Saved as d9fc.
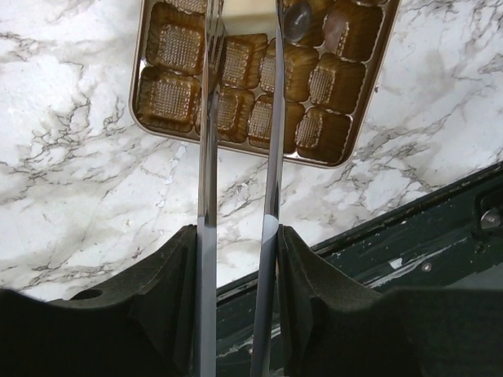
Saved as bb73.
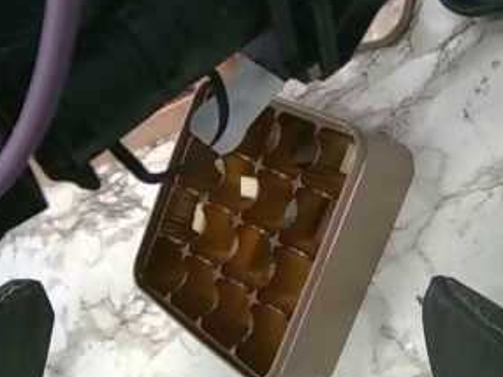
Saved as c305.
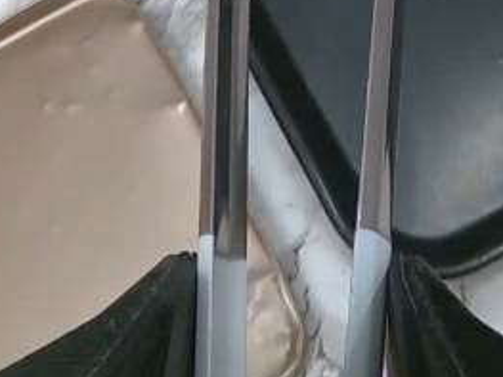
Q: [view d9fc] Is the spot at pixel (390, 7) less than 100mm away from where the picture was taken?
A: no
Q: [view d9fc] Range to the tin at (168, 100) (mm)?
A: 282mm
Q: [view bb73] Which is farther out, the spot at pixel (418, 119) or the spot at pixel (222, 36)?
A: the spot at pixel (418, 119)
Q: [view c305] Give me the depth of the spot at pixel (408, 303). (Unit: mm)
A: 114mm
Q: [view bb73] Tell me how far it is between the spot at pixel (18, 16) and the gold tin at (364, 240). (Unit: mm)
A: 275mm
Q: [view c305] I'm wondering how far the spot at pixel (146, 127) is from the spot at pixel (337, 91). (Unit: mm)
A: 78mm
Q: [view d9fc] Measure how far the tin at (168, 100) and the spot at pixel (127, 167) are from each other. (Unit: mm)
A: 72mm
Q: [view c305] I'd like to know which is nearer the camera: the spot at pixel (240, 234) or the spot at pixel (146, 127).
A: the spot at pixel (240, 234)
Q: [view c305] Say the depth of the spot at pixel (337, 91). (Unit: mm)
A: 291mm
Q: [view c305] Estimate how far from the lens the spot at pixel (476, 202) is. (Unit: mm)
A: 270mm
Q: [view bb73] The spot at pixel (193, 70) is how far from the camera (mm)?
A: 298mm
